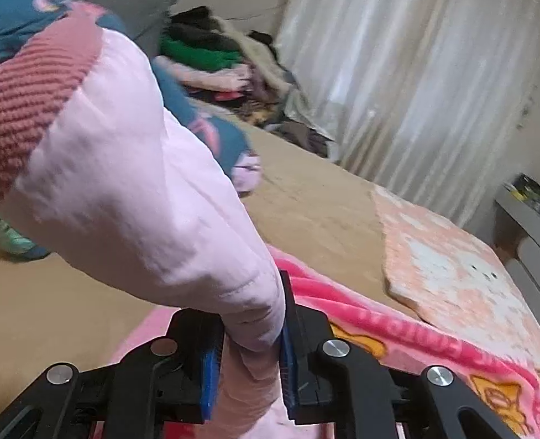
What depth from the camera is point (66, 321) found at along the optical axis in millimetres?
422

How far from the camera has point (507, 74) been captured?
2.09 meters

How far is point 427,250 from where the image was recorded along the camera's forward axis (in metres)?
1.17

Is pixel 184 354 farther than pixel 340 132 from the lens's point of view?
No

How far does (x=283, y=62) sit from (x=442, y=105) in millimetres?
1312

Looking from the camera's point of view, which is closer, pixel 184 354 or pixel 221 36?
pixel 184 354

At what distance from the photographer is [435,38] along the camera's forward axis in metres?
2.13

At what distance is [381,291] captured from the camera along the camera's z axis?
821mm

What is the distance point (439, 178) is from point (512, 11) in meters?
1.62

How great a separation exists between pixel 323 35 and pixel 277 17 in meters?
0.39

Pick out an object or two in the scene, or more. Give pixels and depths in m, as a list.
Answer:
- ribbed cuff (22, 98): 0.044 m

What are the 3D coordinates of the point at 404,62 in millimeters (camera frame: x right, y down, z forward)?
(1047, -1181, 2264)

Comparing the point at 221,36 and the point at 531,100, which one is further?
the point at 531,100

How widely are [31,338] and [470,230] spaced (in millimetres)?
3156

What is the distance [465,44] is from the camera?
6.865 feet

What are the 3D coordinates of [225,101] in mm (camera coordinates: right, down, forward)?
(-252, -675, 1858)

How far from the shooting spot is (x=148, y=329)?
1.551 ft

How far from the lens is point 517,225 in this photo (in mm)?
2264
